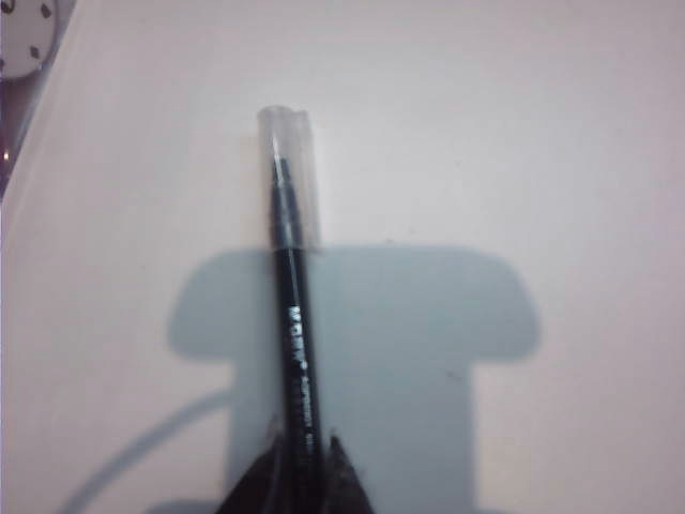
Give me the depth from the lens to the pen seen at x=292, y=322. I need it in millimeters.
About 110 mm
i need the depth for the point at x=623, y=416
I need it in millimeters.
About 101 mm
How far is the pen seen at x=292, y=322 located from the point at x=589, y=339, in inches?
About 2.6 in
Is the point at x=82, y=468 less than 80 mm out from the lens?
Nope
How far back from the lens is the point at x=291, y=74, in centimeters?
About 12.9 cm
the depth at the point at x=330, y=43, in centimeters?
About 13.0 cm
